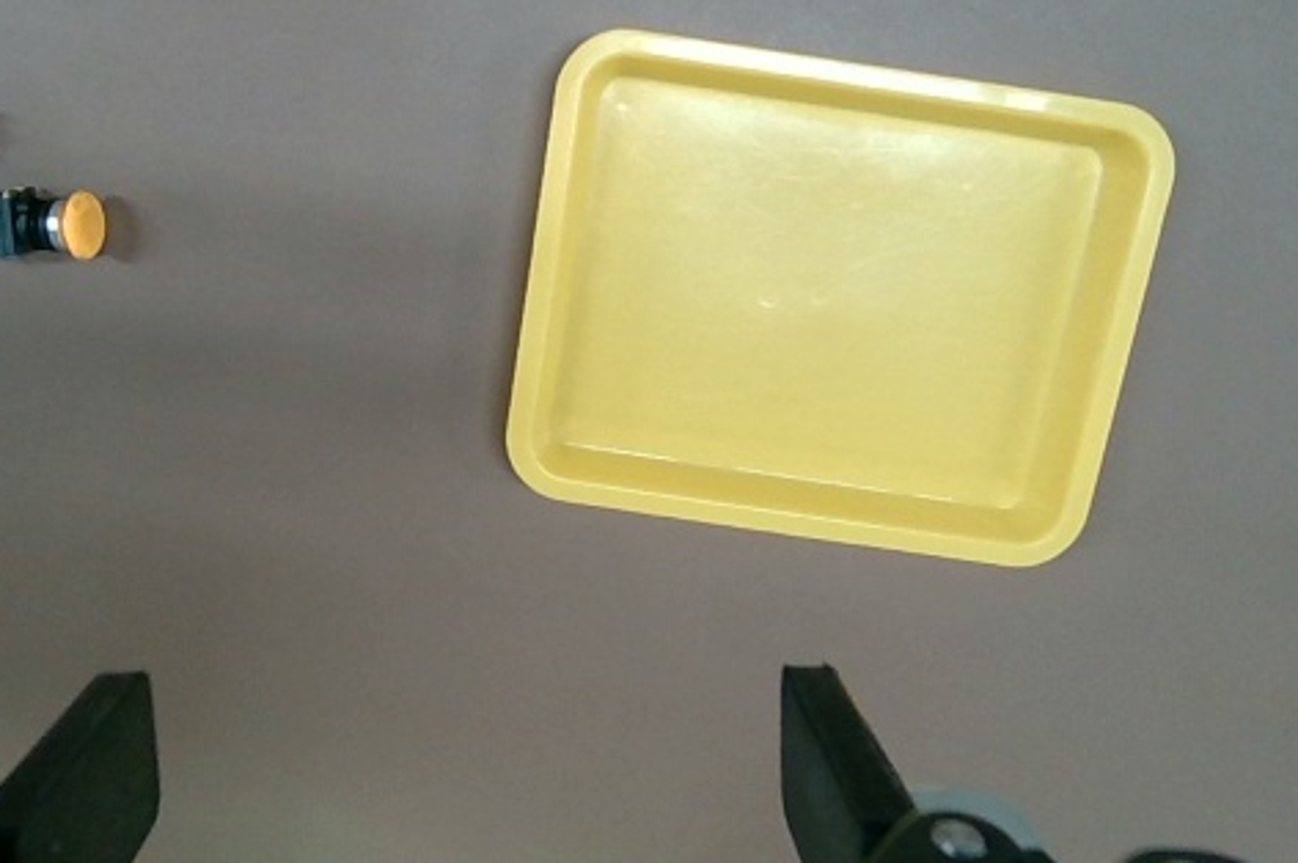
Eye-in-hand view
(1) Quick one: depth of the yellow tray seen at (837, 295)? (Unit: metres)
Solution: 0.609
(2) Would a 0.2 metres slot accommodate the yellow tray seen at (837, 295) widthwise?
Solution: No.
